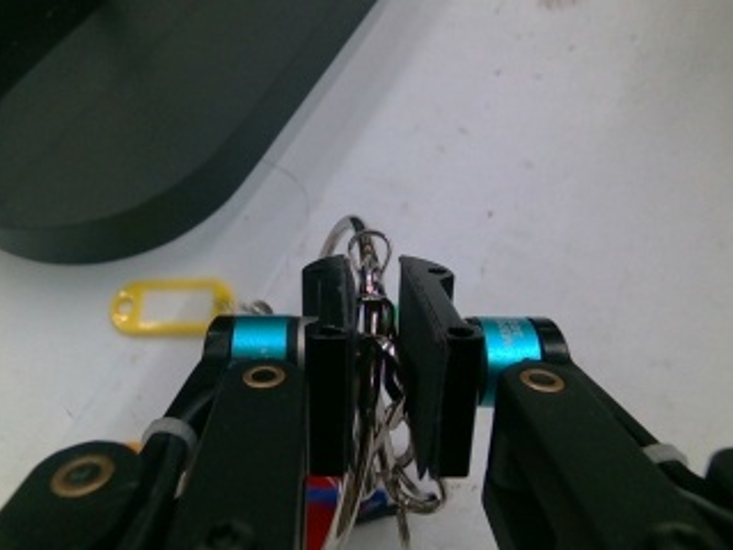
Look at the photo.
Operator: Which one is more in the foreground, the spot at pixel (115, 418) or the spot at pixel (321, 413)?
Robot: The spot at pixel (321, 413) is closer.
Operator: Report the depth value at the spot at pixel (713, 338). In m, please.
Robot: About 0.193 meters.
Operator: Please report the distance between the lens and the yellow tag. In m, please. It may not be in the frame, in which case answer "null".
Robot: Around 0.187 meters.
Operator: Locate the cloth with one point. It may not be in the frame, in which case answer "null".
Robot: null
